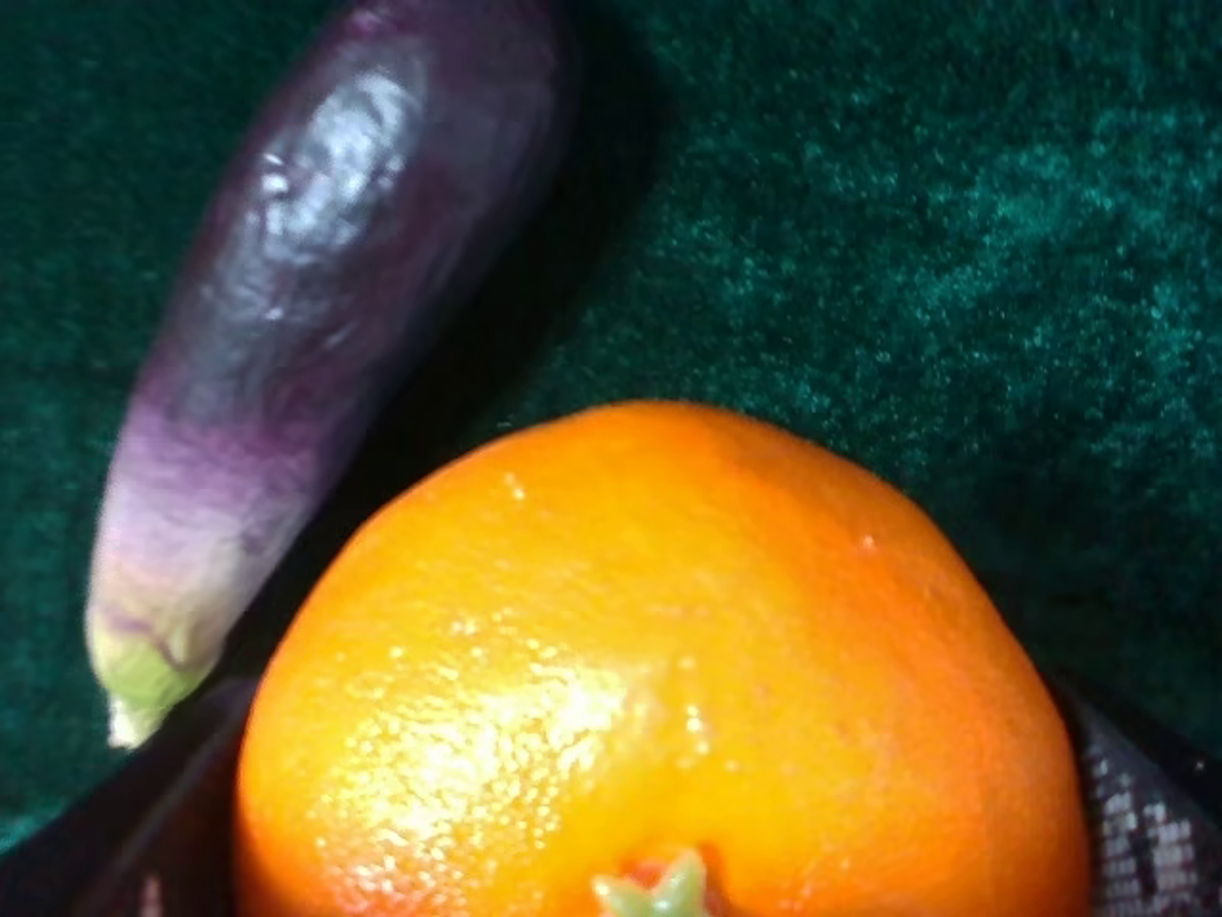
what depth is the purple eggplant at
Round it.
roughly 18 centimeters
